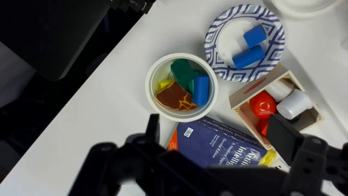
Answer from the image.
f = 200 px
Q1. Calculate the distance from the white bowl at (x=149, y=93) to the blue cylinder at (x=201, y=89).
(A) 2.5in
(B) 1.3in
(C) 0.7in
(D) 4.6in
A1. (D)

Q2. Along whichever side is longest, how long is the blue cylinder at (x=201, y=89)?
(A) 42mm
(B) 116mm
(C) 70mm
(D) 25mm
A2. (C)

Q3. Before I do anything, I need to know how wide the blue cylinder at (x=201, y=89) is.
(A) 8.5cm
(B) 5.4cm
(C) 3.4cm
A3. (C)

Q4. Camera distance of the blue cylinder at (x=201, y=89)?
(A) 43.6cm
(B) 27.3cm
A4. (A)

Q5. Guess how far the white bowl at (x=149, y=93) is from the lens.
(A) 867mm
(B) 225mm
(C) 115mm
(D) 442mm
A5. (D)

